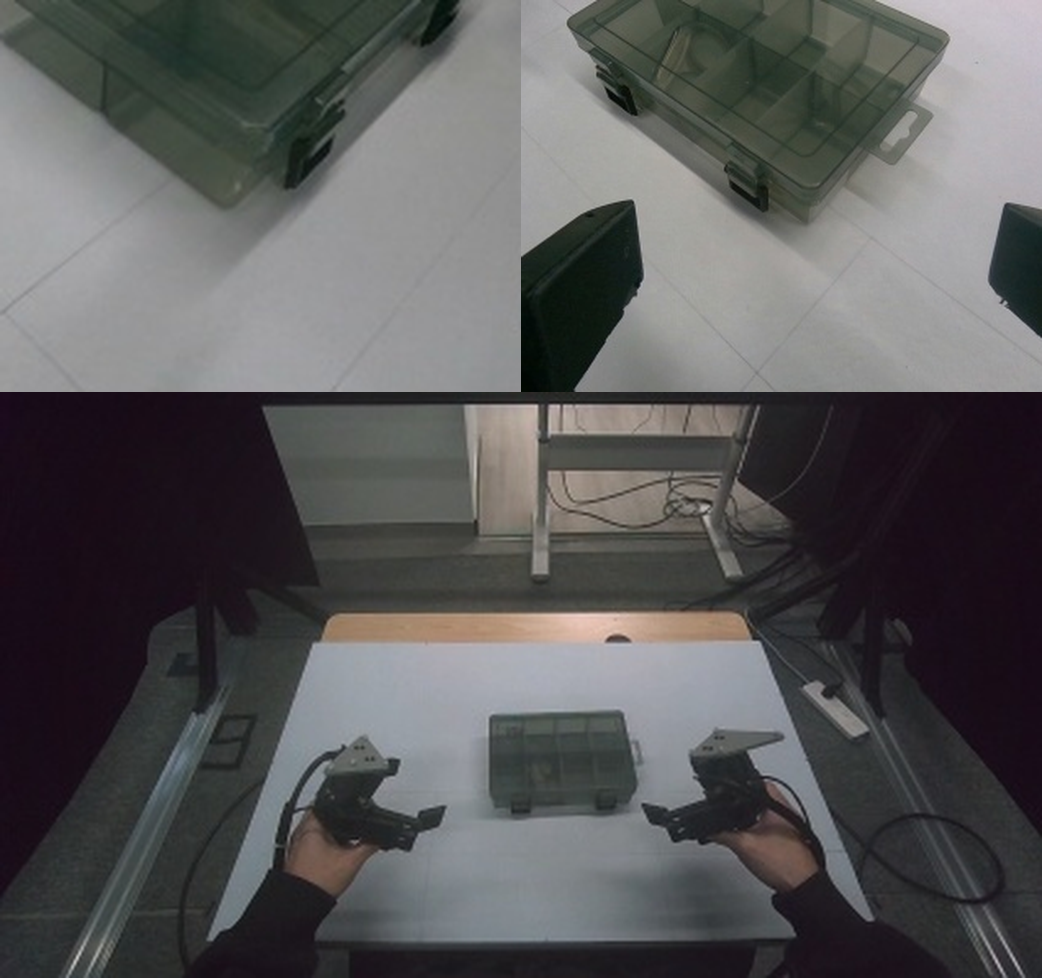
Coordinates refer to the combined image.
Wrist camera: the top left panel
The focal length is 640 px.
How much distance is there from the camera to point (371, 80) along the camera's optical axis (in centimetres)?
29.9

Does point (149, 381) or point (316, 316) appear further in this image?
point (316, 316)

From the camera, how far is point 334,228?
24.5cm

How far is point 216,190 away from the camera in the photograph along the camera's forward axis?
230 mm

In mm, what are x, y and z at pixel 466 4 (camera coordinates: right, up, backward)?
(103, 97, -351)

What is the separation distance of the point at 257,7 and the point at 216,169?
0.06 meters

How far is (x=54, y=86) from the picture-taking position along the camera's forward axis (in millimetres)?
253

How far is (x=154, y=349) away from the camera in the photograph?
19.8 cm

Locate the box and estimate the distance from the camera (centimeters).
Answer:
(248, 7), 23.7 centimeters

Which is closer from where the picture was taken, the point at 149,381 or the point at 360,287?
the point at 149,381

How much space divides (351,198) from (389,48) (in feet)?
0.26

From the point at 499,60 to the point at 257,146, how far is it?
0.574 ft

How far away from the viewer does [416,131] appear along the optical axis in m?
0.29

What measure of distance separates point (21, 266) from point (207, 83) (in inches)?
3.37

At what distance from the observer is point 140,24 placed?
0.22m

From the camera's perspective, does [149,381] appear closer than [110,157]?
Yes

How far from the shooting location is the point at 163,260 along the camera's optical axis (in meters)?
0.22

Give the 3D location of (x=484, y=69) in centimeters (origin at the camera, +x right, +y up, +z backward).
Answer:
(10.3, 5.9, -32.3)
